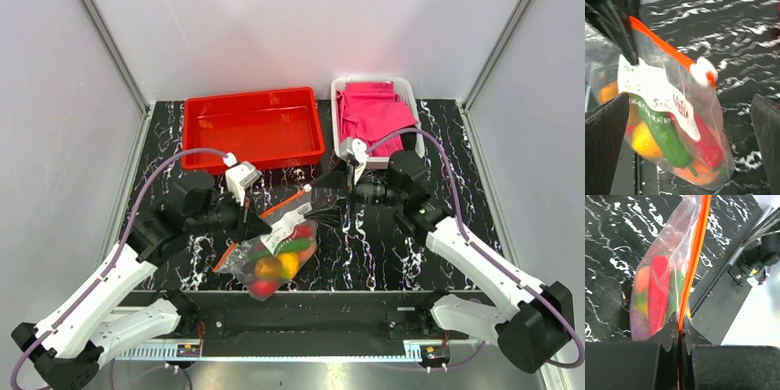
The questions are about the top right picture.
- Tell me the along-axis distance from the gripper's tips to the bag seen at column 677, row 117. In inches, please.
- 0.6in.
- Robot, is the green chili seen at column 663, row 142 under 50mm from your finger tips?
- No.
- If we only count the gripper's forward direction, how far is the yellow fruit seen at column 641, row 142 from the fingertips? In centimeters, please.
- 2.9cm.
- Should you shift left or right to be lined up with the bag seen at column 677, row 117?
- Left.
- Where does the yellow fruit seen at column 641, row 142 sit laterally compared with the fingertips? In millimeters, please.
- Left: 62mm.
